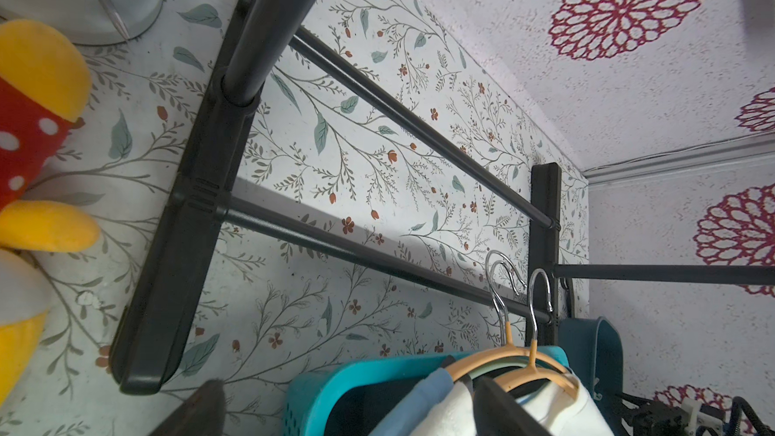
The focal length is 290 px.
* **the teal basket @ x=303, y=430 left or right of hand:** Left.
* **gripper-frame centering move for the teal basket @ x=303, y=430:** Left by 2.7 cm; down by 6.5 cm.
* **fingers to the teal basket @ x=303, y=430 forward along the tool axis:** 2.8 cm.
